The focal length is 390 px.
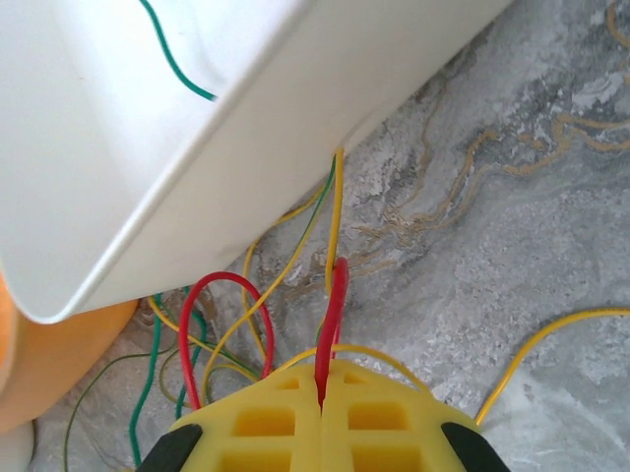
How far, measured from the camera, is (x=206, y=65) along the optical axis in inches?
7.43

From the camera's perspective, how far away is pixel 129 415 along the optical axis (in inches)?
9.99

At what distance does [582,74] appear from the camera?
10.5cm

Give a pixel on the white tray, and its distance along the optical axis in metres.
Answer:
[119,147], 0.230 metres

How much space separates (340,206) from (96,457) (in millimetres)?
281

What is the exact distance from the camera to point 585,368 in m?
0.107

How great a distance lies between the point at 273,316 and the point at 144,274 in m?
0.063

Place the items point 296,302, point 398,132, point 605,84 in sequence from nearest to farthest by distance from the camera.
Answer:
point 605,84 → point 398,132 → point 296,302

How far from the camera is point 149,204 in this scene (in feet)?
0.313

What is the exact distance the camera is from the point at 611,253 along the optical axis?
103mm

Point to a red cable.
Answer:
(334, 312)

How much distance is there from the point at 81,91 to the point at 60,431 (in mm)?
276

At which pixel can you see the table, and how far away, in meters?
[512, 246], 0.117 meters

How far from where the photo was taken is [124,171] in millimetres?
225

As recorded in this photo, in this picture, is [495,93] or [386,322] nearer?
[495,93]

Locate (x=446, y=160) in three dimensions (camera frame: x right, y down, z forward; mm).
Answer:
(43, -25, 127)

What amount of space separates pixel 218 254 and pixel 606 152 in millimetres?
135

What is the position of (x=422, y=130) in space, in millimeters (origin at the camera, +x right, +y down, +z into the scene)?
(37, -36, 132)

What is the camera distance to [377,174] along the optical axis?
0.142 meters

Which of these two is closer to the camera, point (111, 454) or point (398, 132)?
point (398, 132)
